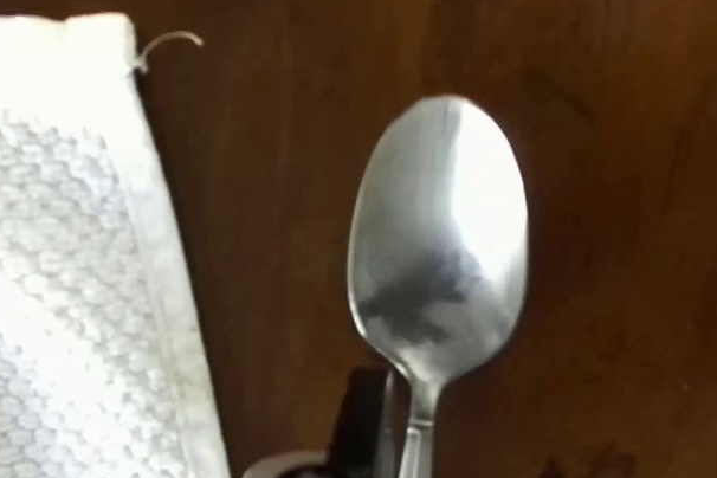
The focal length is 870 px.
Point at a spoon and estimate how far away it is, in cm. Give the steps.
Pixel: (437, 265)
Edges: (351, 309), (520, 309)
Apparent size = 520 − 351 = 169 px
Real size ≈ 3.3 cm
Distance from the camera = focal length × real size ÷ apparent size = 870 × 3.3 ÷ 169 = 17.0 cm
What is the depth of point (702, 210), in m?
0.169
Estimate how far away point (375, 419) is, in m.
0.135
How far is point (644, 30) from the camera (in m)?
0.162
